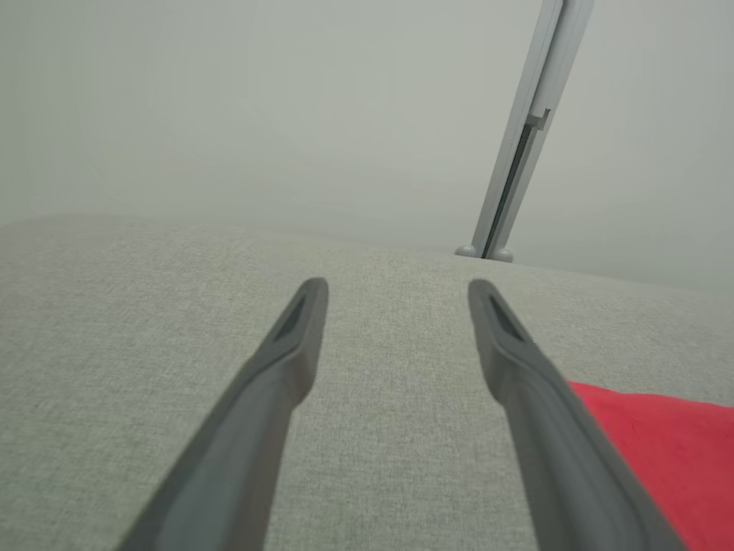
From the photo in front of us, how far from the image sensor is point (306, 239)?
0.405 meters

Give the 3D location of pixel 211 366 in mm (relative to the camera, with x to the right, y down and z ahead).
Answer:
(-91, 54, 235)

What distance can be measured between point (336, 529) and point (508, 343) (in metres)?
0.134

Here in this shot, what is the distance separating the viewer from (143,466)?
18.3 cm

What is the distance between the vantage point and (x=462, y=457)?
19.4cm

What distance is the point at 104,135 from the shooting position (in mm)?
623

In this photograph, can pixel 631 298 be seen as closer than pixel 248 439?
No

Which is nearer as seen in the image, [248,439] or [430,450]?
[248,439]

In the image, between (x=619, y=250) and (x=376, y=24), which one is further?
(x=619, y=250)

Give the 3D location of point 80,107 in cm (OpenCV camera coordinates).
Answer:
(-43.8, -25.8, 60.1)

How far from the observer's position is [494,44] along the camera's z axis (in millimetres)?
528

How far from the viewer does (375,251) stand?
1.292 ft

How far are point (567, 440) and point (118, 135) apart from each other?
749mm

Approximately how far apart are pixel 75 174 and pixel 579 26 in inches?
33.15

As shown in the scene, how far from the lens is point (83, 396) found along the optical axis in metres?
0.212

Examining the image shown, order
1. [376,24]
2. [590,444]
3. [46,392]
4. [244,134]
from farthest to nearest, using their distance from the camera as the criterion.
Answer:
[244,134]
[376,24]
[46,392]
[590,444]

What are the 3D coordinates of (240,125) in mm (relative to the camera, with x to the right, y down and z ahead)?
(-198, -240, 607)

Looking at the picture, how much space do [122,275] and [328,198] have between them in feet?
1.314

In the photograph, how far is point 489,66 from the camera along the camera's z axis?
0.544 m

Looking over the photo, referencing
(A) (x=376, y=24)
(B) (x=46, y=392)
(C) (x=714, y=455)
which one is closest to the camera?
(C) (x=714, y=455)

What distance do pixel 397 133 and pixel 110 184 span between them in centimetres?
49.3

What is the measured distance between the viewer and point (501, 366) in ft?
0.253

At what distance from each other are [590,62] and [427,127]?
0.275 metres
